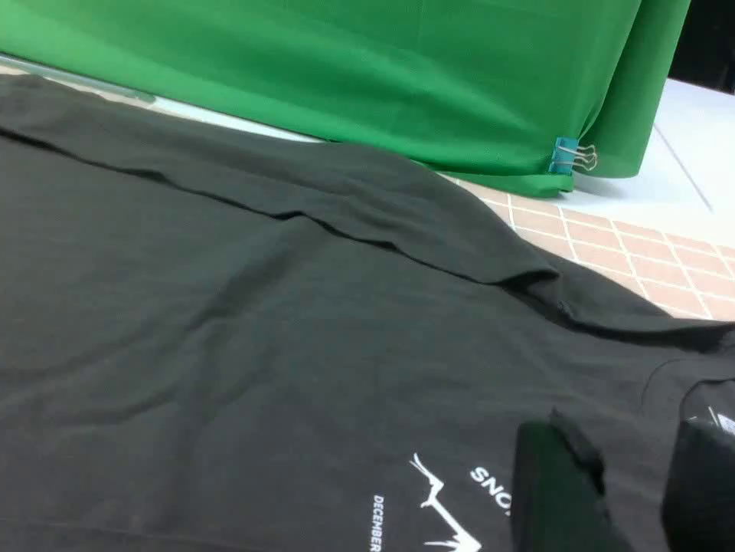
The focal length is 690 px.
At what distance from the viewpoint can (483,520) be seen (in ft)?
1.016

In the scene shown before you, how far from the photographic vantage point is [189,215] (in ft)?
1.579

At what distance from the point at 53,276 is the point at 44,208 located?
0.261 ft

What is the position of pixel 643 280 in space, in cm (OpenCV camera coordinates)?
(21.5, 0.4, 54.5)

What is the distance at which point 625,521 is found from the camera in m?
0.327

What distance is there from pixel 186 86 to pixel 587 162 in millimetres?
381

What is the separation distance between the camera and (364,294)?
1.457ft

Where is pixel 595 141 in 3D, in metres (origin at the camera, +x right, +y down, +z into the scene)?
(0.211, -0.125, 0.650)

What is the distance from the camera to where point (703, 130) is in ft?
3.223

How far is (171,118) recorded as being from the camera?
2.005ft

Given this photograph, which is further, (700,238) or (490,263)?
(700,238)

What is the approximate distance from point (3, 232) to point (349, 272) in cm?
21.2

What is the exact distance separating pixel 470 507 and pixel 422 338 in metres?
0.124

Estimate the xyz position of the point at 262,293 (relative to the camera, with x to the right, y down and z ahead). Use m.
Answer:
(-0.064, 0.011, 0.422)

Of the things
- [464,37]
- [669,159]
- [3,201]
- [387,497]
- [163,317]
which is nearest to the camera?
[387,497]

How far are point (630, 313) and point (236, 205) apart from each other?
11.41 inches

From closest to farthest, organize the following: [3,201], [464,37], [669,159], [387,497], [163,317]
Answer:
[387,497] → [163,317] → [3,201] → [464,37] → [669,159]

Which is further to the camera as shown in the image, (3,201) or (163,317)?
(3,201)

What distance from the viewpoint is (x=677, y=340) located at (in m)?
0.465

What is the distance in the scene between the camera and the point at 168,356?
35.6 cm

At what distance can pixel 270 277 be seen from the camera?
43.9cm

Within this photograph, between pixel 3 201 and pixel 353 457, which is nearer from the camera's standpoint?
pixel 353 457
